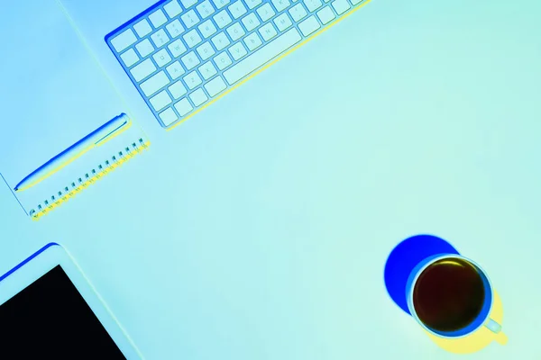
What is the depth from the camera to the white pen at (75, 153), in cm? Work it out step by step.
Opposite edges: (15, 191), (128, 117)
Physical size across the view ≈ 20.2 cm
Size in the image = √((128 − 15)² + (191 − 117)²) = 135 px
Focal length ≈ 490 px
Depth = focal length × physical size ÷ size in the image = 490 × 20.2 ÷ 135 = 73.3 cm
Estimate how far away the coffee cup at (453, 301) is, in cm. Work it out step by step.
Opposite edges: (405, 295), (494, 295)
Physical size across the view ≈ 13.2 cm
Size in the image = 494 − 405 = 89 px
Depth = focal length × physical size ÷ size in the image = 490 × 13.2 ÷ 89 = 72.7 cm
